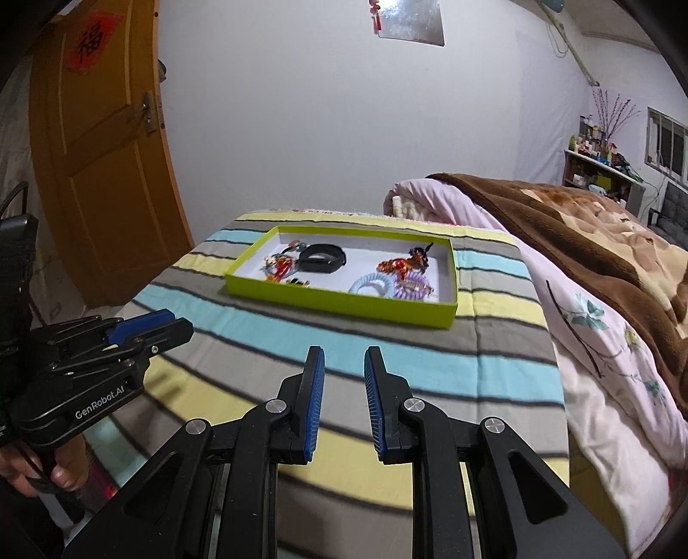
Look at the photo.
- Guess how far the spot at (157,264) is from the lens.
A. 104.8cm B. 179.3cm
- A. 104.8cm
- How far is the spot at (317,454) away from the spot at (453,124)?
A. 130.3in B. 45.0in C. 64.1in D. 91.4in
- C. 64.1in
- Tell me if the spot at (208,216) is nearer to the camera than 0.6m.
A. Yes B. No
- B. No
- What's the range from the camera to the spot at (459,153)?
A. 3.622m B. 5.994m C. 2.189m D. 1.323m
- D. 1.323m
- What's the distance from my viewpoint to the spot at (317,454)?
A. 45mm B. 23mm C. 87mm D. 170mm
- D. 170mm
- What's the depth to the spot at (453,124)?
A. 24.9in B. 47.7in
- B. 47.7in
